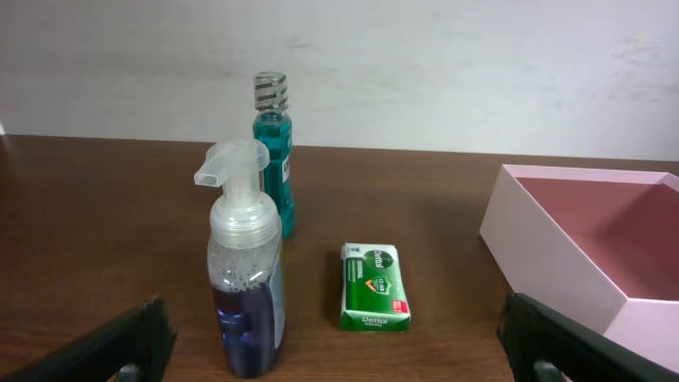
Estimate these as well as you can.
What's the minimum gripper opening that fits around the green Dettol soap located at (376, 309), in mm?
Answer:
52 millimeters.
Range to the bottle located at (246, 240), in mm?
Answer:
198 millimeters.
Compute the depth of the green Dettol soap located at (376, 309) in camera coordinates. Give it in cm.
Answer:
27.9 centimeters.
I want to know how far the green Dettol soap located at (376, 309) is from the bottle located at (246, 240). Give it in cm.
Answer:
13.4 centimeters.
